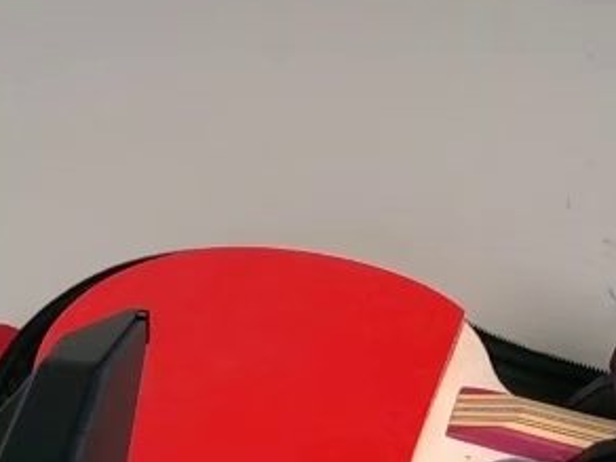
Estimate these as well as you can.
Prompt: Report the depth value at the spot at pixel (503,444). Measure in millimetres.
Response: about 251 millimetres

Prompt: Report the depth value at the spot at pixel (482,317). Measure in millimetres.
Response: about 329 millimetres

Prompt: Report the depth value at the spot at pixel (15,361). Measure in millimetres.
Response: about 277 millimetres

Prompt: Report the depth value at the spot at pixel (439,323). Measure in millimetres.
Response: about 292 millimetres

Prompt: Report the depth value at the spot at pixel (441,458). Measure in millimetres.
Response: about 245 millimetres

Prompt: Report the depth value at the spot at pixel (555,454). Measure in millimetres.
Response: about 249 millimetres

